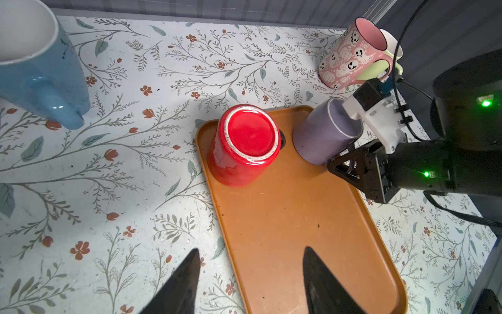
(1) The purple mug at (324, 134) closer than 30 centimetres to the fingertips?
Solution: yes
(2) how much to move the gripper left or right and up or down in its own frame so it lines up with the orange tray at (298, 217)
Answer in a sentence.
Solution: The gripper should go 8.1 centimetres to the right and 12.5 centimetres down.
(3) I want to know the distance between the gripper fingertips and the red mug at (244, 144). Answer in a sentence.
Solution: Measured at the fingertips, my distance to the red mug at (244, 144) is 13.0 centimetres.
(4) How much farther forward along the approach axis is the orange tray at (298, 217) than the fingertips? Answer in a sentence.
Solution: The forward offset of the orange tray at (298, 217) from the gripper's fingertips along the gripper's axis is 15.5 centimetres.
